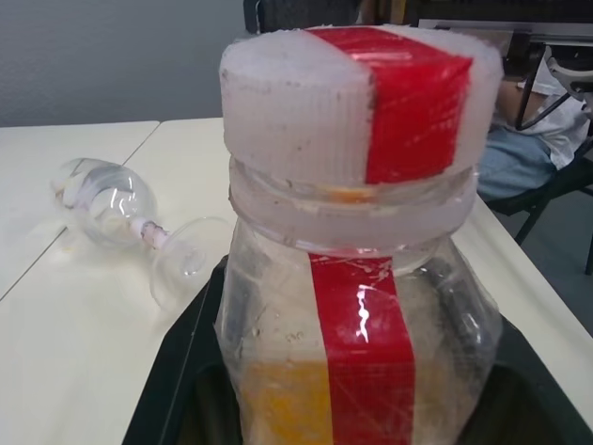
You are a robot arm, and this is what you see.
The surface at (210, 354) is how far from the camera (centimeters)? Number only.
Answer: 6.1
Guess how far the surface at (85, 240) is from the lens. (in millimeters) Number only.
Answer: 333
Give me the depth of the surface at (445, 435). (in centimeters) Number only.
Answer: 6.3
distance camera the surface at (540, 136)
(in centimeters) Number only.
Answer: 97.5
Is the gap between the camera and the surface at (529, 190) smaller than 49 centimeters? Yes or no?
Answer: No
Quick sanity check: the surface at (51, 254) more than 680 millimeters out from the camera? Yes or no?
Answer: No
